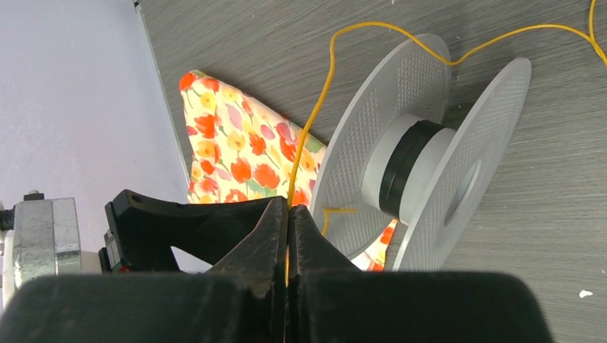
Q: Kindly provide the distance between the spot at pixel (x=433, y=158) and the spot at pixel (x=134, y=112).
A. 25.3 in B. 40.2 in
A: A.
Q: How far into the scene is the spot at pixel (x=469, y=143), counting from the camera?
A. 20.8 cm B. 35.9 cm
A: A.
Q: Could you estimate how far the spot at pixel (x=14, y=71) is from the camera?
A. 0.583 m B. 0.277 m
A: A.
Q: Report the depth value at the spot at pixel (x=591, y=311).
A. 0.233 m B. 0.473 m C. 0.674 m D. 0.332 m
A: D.
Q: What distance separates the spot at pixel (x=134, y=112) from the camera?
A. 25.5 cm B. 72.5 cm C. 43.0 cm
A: B.
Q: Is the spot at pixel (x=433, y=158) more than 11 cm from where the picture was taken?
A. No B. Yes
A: B.
